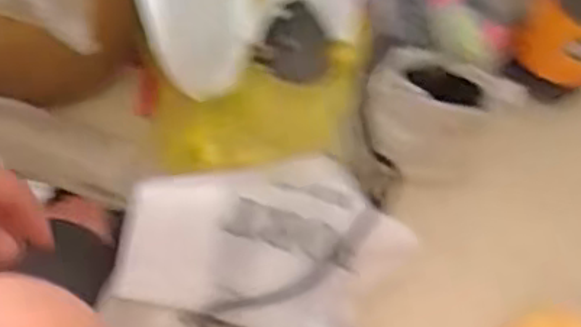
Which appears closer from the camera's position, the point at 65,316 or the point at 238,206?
the point at 65,316

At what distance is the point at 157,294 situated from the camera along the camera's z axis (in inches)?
26.69

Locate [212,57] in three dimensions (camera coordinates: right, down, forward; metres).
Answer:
(-0.071, -0.095, 0.739)

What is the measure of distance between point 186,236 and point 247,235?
5.1 cm

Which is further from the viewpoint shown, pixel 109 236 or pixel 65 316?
pixel 109 236

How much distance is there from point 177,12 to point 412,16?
0.712 feet

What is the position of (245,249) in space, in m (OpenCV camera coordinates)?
(-0.038, 0.073, 0.679)

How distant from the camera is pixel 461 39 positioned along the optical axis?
2.473ft

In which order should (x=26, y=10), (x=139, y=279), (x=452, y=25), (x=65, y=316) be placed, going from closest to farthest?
(x=65, y=316) → (x=26, y=10) → (x=139, y=279) → (x=452, y=25)

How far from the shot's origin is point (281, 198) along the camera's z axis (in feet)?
2.239

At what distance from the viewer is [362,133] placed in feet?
2.383

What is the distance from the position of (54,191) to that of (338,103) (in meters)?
0.262

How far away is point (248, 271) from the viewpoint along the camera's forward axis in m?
0.682

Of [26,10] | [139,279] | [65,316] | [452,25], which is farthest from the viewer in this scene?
[452,25]

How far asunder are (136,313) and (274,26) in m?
0.293

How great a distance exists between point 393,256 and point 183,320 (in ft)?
0.632

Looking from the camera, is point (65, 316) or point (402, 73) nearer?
point (65, 316)

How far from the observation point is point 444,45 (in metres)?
0.761

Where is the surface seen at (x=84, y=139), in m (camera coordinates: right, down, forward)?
(-0.184, -0.021, 0.721)

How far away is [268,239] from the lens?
67.7 centimetres

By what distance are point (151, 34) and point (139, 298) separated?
22.4 cm

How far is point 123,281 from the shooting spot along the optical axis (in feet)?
2.202

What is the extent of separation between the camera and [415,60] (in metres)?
0.693
